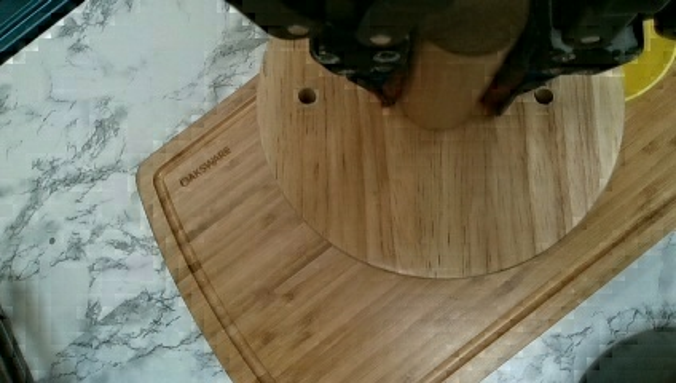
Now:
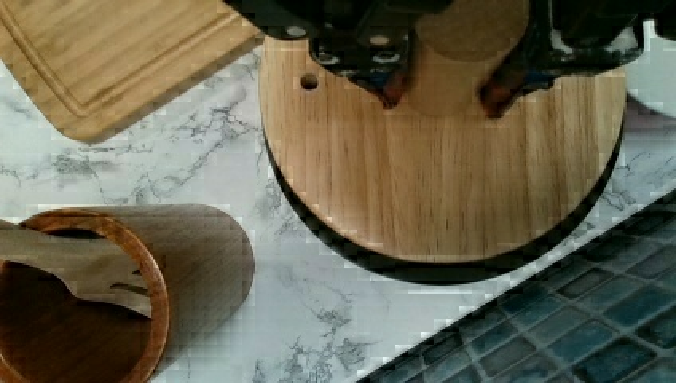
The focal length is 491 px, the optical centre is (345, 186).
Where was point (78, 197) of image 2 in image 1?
out of view
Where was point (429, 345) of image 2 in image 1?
out of view
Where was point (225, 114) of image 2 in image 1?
out of view
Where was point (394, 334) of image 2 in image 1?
out of view
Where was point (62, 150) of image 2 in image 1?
out of view
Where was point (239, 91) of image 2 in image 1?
out of view
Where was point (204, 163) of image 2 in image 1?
out of view
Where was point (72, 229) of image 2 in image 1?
out of view
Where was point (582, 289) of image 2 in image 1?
out of view
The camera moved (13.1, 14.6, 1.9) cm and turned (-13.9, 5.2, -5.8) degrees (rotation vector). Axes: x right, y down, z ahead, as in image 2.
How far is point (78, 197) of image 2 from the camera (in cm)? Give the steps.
In image 1: out of view, so can't triangulate
Estimated depth: about 36.8 cm
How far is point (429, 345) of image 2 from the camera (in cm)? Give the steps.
In image 1: out of view, so can't triangulate
Estimated depth: about 36.0 cm
